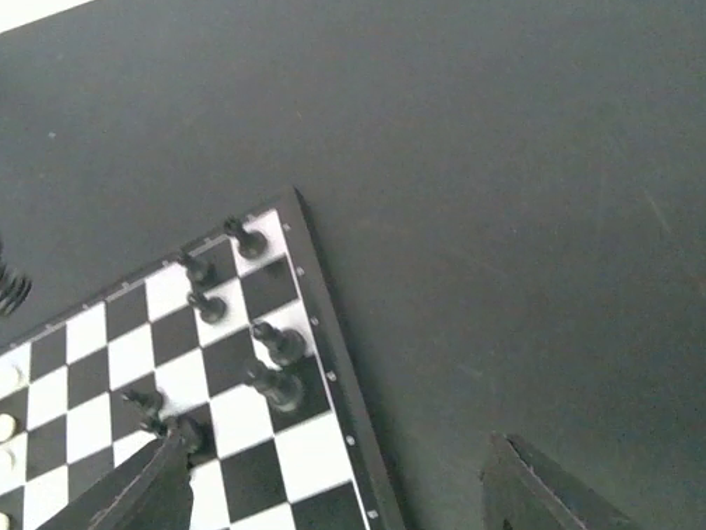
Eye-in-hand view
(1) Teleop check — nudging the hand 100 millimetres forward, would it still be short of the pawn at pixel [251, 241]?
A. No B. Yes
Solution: B
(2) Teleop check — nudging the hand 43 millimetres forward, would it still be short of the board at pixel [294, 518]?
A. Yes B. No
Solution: A
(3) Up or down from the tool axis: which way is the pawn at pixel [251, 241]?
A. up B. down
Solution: B
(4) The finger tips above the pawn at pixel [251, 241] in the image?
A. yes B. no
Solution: B
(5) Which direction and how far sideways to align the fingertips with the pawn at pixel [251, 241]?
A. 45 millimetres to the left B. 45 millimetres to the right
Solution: A
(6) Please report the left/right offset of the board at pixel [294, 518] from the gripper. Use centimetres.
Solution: 1.5 centimetres to the left.
